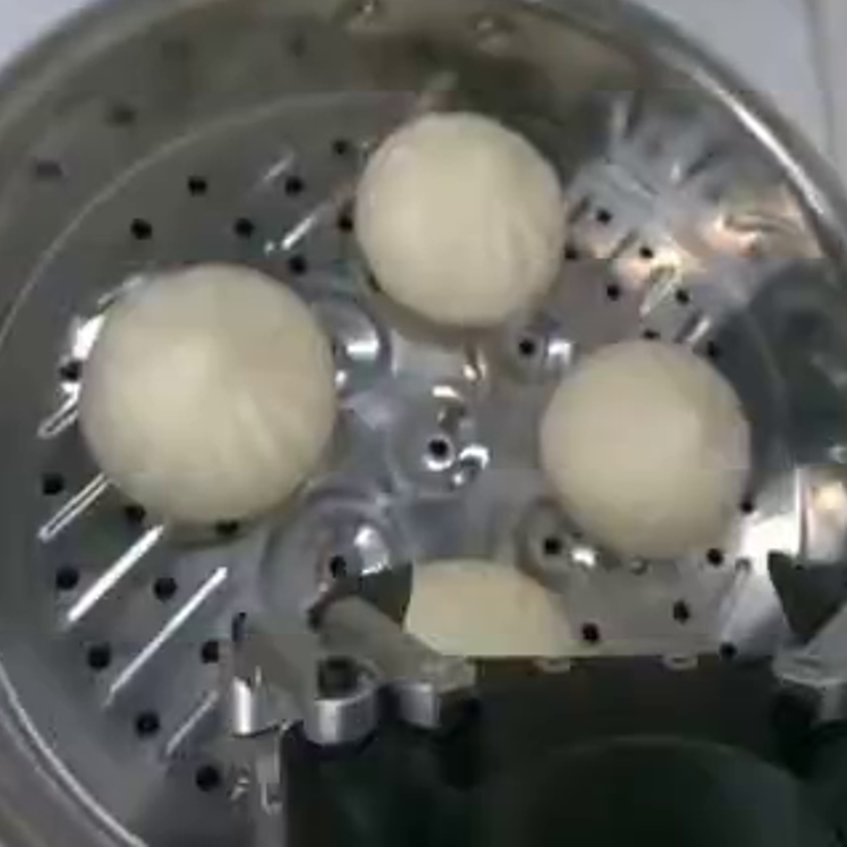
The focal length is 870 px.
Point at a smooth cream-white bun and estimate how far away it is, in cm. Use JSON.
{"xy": [209, 376], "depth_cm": 23.8}
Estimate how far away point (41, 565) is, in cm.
24.6
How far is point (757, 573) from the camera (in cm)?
30.8
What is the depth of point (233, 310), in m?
0.247
